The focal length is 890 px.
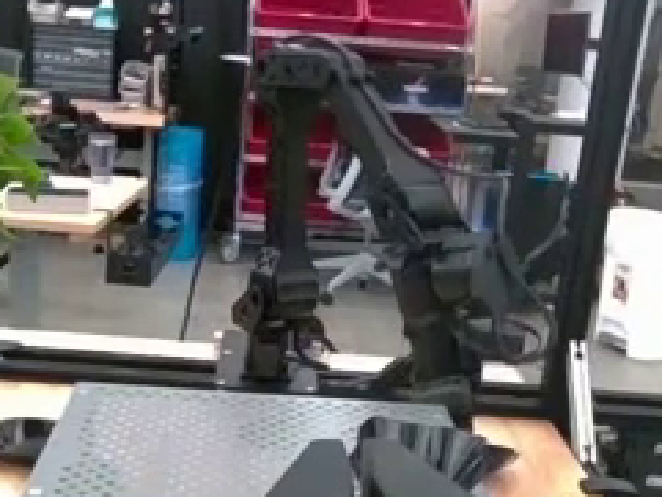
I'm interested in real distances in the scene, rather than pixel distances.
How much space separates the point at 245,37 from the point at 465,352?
4.027 m

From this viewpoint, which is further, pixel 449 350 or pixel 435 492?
pixel 449 350

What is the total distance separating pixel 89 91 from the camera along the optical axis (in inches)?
179.81

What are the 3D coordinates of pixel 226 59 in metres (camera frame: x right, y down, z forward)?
(-0.534, -0.941, 4.553)

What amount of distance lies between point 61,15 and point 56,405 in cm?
388.7

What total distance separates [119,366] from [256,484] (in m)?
0.543

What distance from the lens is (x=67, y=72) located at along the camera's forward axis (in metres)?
4.541

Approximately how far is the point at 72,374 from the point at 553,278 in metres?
0.604

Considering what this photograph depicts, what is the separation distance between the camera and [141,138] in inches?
170.73

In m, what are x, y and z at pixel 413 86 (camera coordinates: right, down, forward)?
(0.402, -0.799, 4.586)

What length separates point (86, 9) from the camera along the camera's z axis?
456.5 centimetres

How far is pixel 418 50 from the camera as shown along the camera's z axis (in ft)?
15.134

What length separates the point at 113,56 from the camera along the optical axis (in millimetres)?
4619

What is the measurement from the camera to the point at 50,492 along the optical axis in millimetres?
558

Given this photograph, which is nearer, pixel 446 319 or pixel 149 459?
pixel 149 459

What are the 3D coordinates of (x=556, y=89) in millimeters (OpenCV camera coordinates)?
(1072, -753, 4431)

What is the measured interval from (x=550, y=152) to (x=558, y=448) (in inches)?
133.50

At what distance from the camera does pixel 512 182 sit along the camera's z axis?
169.96 inches

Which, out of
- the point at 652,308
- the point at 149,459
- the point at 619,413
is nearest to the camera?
the point at 149,459

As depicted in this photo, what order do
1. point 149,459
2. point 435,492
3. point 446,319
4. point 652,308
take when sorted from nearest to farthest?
1. point 435,492
2. point 149,459
3. point 446,319
4. point 652,308

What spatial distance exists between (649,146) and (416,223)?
4735 mm

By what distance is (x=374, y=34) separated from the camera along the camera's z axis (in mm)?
4619
